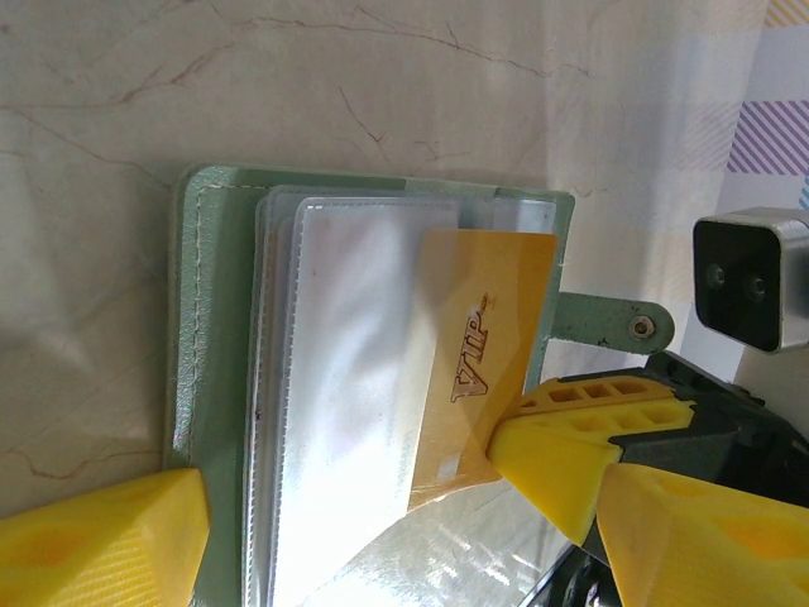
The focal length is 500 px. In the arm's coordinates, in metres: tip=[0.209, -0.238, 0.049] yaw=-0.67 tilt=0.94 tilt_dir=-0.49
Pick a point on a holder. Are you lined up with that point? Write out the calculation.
Holder: at (209, 380)
Where the gripper would land, going straight down: (320, 453)
Offset right in the image ≈ -0.018 m
Offset up in the image ≈ 0.023 m
Image right, in the arm's axes = (cos(yaw), sin(yaw)) = (cos(-0.67), sin(-0.67)) = (0.784, -0.621)
Image up, in the arm's axes = (-sin(yaw), cos(yaw)) = (0.621, 0.784)
Move = offset right × image right + offset up × image up = -0.018 × (0.784, -0.621) + 0.023 × (0.621, 0.784) = (0.000, 0.029) m
Goal = tip + move = (0.209, -0.238) + (0.000, 0.029) = (0.209, -0.209) m
Distance to move = √(0.000² + 0.029²) = 0.029 m
Lined up (within 0.02 m)? 0.029 ≥ 0.02, so no
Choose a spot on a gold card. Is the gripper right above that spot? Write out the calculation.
Gold card: at (487, 342)
Where the gripper would land, going straight down: (320, 453)
Offset right in the image ≈ 0.062 m
Offset up in the image ≈ 0.007 m
Image right, in the arm's axes = (cos(yaw), sin(yaw)) = (cos(-0.67), sin(-0.67)) = (0.784, -0.621)
Image up, in the arm's axes = (-sin(yaw), cos(yaw)) = (0.621, 0.784)
Move = offset right × image right + offset up × image up = 0.062 × (0.784, -0.621) + 0.007 × (0.621, 0.784) = (0.053, -0.033) m
Goal = tip + move = (0.209, -0.238) + (0.053, -0.033) = (0.262, -0.271) m
Distance to move = √(0.053² + (-0.033)²) = 0.062 m
Lined up (within 0.02 m)? 0.062 ≥ 0.02, so no
